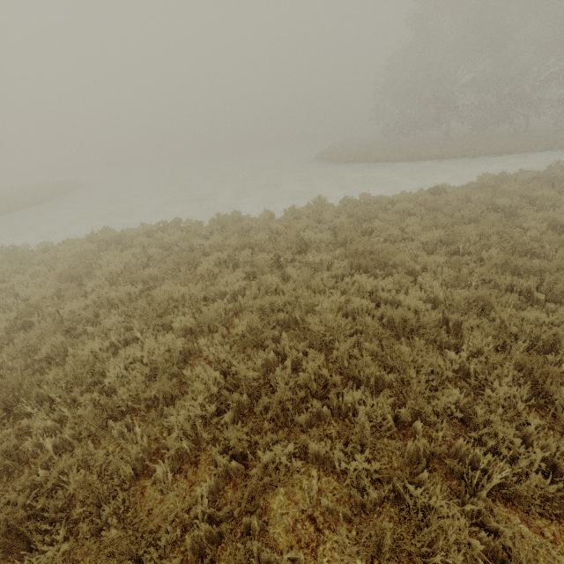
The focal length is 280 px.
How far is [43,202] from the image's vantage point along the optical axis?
2416cm

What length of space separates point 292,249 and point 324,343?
3541 mm

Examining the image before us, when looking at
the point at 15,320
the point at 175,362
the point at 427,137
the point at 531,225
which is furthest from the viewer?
the point at 427,137

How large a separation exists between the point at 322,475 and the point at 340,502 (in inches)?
12.4

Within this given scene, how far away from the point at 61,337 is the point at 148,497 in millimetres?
3472

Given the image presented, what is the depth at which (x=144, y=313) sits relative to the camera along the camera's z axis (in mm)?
5727

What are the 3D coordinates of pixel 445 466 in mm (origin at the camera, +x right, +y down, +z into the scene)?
(1817, 2052, 3135)

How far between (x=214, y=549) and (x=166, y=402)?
6.33ft

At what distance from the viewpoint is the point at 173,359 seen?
482 cm

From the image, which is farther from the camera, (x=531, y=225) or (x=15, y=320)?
(x=531, y=225)

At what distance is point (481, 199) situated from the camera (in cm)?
1005

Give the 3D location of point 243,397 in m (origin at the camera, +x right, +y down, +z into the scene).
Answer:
(-0.52, 1.56, 3.82)

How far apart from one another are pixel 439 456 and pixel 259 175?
26.9 metres

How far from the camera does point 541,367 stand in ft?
12.1

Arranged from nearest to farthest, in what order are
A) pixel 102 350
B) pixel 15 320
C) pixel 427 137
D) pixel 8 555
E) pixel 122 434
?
pixel 8 555 → pixel 122 434 → pixel 102 350 → pixel 15 320 → pixel 427 137

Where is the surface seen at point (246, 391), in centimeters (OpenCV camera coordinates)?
(-51, 155, 399)

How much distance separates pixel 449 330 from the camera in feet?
16.7

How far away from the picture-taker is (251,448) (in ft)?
11.0

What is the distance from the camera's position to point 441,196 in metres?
11.8

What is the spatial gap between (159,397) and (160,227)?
9159mm

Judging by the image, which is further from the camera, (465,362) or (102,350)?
(102,350)

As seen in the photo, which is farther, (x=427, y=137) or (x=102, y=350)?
(x=427, y=137)
